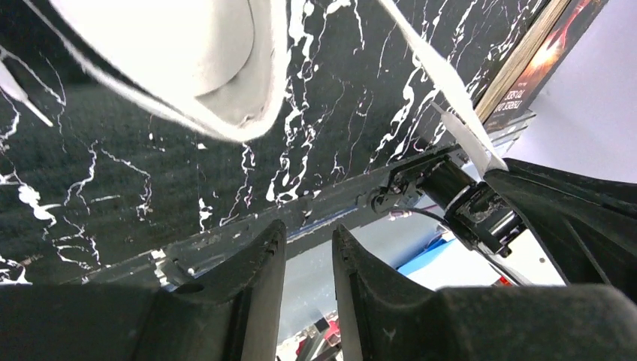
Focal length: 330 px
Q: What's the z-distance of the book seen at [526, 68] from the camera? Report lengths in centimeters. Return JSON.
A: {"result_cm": 42.7}
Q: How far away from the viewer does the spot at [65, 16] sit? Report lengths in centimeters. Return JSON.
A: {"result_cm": 13.5}
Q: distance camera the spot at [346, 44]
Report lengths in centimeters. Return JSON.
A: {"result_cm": 23.6}
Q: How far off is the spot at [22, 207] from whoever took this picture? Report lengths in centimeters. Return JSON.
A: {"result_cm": 18.0}
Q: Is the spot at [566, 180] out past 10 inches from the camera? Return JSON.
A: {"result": false}
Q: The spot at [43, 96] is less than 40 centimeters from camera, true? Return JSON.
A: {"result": true}
